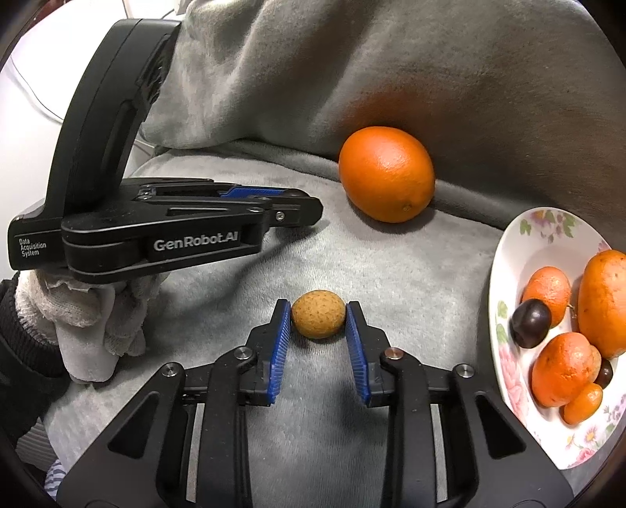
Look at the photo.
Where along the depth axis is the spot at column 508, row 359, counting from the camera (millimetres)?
Maybe 75 millimetres.
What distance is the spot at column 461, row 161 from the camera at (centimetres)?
Close to 14.0 centimetres.
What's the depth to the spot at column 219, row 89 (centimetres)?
18.1 centimetres, roughly.
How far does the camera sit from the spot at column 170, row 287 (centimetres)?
16.0 centimetres or so.
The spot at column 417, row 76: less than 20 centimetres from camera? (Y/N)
Y
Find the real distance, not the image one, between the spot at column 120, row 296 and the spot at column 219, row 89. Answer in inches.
They're about 7.7 inches apart.
